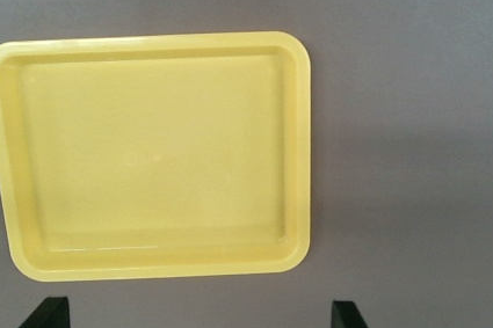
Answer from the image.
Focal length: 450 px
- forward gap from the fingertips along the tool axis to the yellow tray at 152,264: 340 mm
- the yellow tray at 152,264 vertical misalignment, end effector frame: Down by 116 mm
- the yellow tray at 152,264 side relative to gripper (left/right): Left
